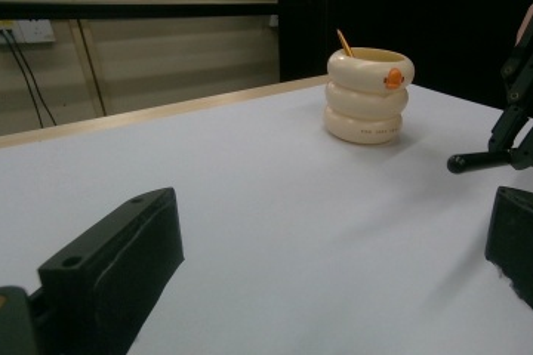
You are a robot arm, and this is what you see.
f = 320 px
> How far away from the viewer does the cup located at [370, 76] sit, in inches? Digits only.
13.6
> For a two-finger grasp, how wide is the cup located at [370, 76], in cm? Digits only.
9.6
